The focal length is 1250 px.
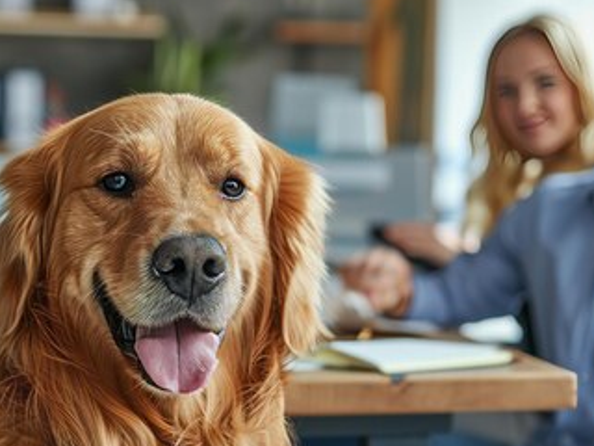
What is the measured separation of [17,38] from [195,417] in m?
6.65

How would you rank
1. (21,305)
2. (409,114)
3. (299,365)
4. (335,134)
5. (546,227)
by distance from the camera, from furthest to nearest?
(409,114)
(335,134)
(546,227)
(299,365)
(21,305)

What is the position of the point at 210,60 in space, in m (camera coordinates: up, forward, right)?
(0.94, 7.32, -0.50)

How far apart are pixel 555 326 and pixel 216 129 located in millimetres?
681

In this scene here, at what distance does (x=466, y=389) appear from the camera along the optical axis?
1.43 m

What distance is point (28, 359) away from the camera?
128 centimetres

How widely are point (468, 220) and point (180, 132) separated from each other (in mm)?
1275

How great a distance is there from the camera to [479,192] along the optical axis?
2316 millimetres

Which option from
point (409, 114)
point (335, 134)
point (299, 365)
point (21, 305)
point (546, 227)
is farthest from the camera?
point (409, 114)

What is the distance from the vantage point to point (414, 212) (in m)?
5.32

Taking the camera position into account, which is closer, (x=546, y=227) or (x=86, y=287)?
(x=86, y=287)

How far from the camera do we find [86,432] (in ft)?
4.12

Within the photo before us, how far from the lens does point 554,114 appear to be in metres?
1.81

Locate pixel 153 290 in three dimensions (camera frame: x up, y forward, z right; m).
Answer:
(-0.07, 1.23, -0.14)

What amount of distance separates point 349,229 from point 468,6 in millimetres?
1851

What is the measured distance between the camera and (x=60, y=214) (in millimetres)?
1308

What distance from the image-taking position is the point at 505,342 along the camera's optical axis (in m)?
2.20

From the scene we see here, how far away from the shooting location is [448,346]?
5.37 feet

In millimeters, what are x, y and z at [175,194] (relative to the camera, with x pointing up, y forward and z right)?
(29, 1288, -123)

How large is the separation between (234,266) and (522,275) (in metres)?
0.77

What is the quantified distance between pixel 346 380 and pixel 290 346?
0.37 ft

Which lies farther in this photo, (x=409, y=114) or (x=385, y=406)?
(x=409, y=114)

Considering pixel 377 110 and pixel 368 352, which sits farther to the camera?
pixel 377 110
